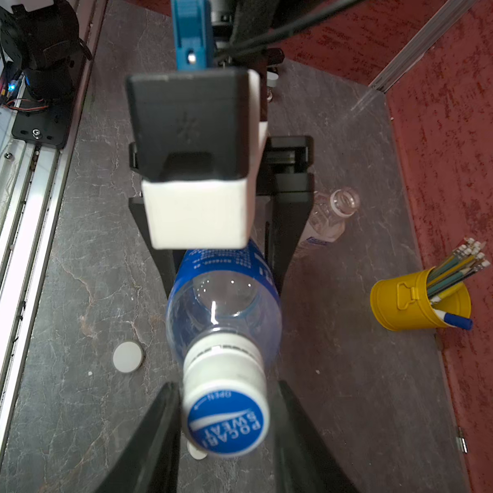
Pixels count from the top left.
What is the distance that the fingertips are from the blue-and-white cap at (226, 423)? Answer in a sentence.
The blue-and-white cap at (226, 423) is located 1.1 cm from the end effector's fingertips.
